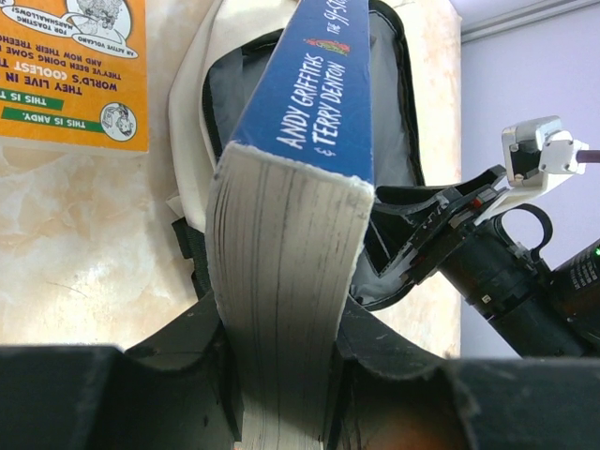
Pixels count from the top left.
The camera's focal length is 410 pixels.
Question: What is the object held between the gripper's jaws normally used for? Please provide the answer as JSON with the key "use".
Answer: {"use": "reading"}

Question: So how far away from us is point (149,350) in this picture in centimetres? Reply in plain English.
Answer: The distance from the camera to point (149,350) is 7.2 cm.

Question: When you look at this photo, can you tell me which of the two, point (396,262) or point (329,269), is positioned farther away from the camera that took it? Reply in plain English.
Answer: Between point (396,262) and point (329,269), the greater distance from the camera belongs to point (396,262).

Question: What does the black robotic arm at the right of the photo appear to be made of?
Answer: It appears to be made mostly of hard black plastic or metal.

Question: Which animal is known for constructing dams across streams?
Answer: The beaver.

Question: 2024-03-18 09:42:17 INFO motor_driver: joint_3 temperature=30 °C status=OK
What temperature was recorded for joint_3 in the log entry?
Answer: The recorded temperature for joint_3 was 30 °C.

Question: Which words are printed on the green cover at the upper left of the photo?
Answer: The cover is orange, not green; its words include "THIS IS ANDY."

